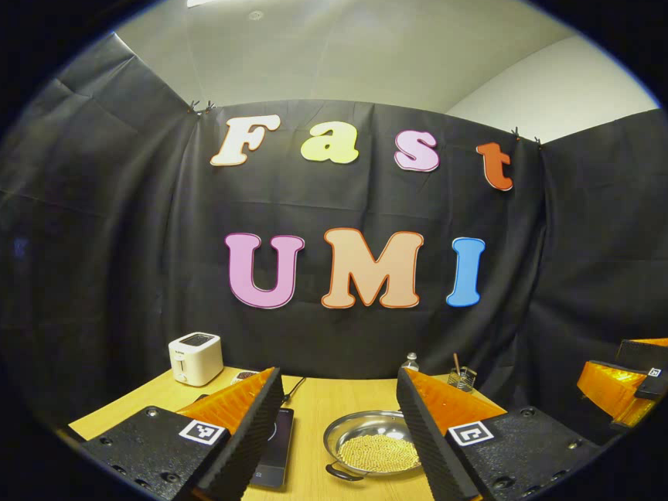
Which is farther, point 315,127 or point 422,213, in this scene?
point 315,127

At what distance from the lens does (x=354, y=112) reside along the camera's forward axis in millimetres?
896

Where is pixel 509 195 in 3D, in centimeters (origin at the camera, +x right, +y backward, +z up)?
(69.9, -78.2, 26.1)

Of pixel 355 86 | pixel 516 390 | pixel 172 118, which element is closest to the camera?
pixel 516 390

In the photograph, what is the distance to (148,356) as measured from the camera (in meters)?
0.699

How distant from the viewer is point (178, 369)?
572mm

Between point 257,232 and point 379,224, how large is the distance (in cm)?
43.0

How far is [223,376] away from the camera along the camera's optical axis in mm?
708

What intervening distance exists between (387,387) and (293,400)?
33.2 cm

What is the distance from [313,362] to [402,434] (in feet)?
1.544

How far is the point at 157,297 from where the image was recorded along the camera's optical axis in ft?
2.609

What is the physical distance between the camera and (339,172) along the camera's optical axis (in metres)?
0.857

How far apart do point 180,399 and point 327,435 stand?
454 millimetres

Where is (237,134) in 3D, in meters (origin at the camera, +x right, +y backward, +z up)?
(-0.425, -0.919, 0.580)

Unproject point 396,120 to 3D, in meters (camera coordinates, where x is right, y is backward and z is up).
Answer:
(0.252, -0.872, 0.619)

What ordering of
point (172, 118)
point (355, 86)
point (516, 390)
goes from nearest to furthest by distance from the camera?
point (516, 390) → point (172, 118) → point (355, 86)

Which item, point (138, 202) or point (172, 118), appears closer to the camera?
point (138, 202)

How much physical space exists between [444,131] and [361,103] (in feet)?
1.261

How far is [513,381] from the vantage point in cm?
70.5

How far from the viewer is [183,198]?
2.915 ft

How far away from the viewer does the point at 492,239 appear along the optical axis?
80.3 centimetres

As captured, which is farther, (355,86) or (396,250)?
(355,86)

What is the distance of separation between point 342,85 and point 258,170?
1274 mm
